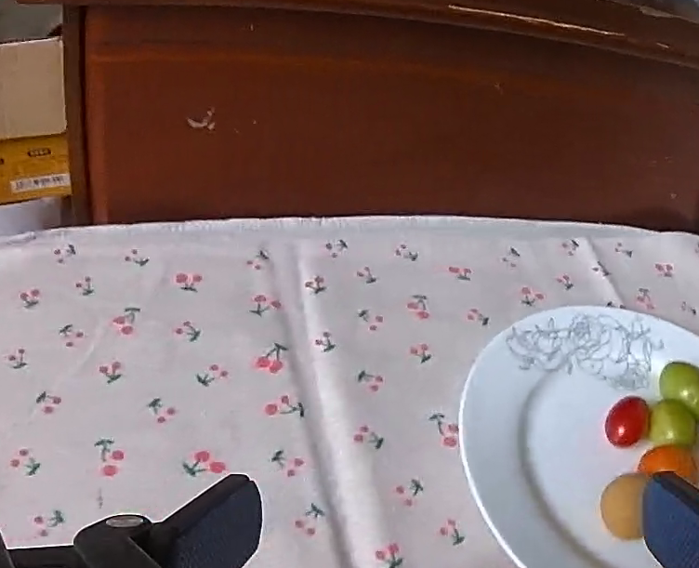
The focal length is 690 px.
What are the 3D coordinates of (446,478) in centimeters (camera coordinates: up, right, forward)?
(-8.6, 4.2, 29.6)

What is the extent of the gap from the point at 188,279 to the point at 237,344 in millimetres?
52

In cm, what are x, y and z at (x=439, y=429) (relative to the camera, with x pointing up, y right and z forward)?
(-6.8, 4.1, 31.7)

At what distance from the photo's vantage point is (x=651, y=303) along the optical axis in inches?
16.18

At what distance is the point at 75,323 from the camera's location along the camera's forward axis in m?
0.331

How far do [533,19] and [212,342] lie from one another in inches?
8.94

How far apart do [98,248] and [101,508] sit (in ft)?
0.511

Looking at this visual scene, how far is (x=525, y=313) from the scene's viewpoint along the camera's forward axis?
0.385m

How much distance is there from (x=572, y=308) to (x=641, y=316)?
0.046m

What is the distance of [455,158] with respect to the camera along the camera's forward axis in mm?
400

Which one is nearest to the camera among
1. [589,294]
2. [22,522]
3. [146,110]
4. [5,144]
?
[22,522]

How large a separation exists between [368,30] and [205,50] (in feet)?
0.265

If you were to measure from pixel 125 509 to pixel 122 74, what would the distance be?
8.06 inches

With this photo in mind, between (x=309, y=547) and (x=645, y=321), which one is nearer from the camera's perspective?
(x=309, y=547)

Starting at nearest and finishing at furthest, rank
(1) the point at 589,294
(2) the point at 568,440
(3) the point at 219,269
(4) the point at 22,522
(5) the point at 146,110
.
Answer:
(4) the point at 22,522, (2) the point at 568,440, (5) the point at 146,110, (3) the point at 219,269, (1) the point at 589,294

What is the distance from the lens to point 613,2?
0.323m

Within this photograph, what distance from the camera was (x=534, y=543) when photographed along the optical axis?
0.858 feet

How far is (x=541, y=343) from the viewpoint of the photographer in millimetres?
352

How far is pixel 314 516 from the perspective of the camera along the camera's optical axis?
0.275 meters

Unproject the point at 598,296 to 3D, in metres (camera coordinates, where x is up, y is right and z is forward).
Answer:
(-0.007, 0.152, 0.407)

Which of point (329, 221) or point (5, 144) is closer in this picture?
point (329, 221)

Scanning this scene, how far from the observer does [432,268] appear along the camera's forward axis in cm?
40.1

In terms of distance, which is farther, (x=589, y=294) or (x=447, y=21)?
(x=589, y=294)
